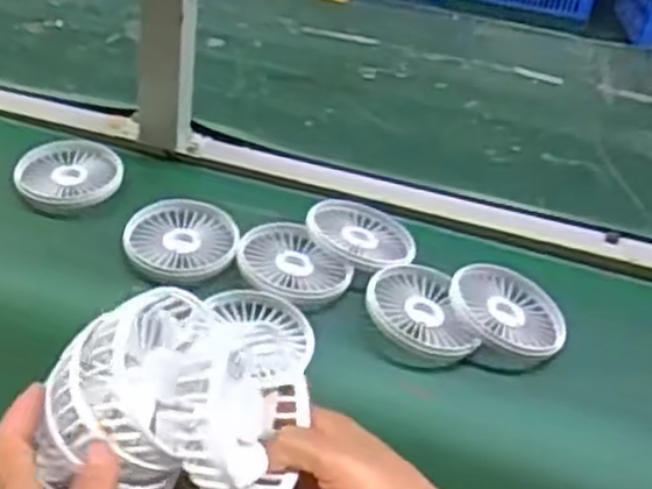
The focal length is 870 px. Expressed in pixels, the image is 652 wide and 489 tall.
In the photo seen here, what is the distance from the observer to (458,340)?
622 millimetres

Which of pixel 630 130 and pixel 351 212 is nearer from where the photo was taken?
pixel 351 212

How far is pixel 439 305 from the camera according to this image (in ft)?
2.08

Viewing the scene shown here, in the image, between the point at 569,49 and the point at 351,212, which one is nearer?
the point at 351,212

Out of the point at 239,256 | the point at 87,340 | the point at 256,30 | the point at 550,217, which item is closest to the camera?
the point at 87,340

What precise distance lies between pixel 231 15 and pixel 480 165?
0.34m

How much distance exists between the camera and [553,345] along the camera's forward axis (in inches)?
24.71

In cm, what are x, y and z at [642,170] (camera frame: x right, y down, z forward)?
(27.8, -6.5, 79.7)

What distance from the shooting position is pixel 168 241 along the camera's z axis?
0.66m

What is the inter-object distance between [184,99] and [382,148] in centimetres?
18.9

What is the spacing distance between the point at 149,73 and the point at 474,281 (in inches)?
12.07

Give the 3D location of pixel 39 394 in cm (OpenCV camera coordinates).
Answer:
(-15.0, 7.9, 44.5)

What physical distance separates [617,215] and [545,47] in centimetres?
29.7

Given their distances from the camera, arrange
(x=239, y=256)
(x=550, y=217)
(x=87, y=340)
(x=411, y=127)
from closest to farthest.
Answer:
(x=87, y=340), (x=239, y=256), (x=550, y=217), (x=411, y=127)

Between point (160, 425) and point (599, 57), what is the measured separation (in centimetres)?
72.6

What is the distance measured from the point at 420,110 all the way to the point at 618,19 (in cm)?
173.9

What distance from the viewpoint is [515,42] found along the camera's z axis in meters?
0.99

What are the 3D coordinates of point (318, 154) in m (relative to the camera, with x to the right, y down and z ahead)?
(-0.007, -0.082, 0.789)

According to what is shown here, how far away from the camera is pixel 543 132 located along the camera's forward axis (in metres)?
0.83

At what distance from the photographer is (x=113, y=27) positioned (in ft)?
2.96

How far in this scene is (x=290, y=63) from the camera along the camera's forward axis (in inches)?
34.95

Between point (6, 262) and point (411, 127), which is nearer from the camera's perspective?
point (6, 262)

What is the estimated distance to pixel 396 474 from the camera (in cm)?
43.6
